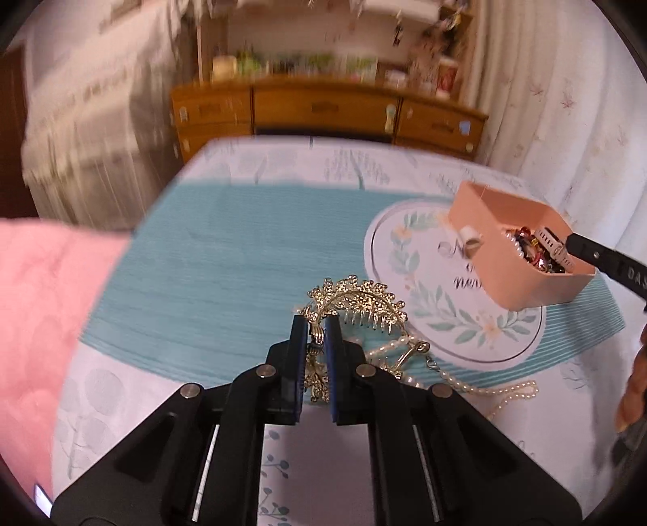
### Estimate how far from the lens the gold hair comb @ (356, 302) is.
A. 137 millimetres B. 259 millimetres
A

### Camera distance of the patterned cloth @ (227, 247)?
A. 66 millimetres B. 202 millimetres C. 140 millimetres D. 96 millimetres
B

### What's the distance from my viewpoint to the point at (374, 296)?
A. 228 millimetres B. 140 millimetres
B

### whats closer to the camera the point at (402, 113) or the point at (137, 321)
A. the point at (137, 321) B. the point at (402, 113)
A

